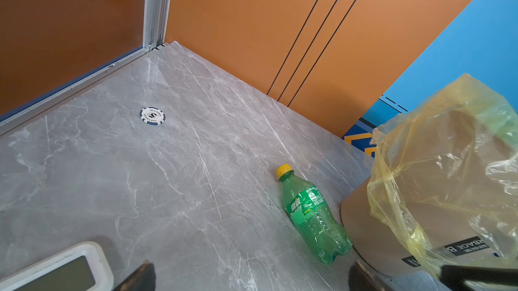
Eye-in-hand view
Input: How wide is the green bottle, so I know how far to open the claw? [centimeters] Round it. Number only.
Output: 6
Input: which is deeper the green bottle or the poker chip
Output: poker chip
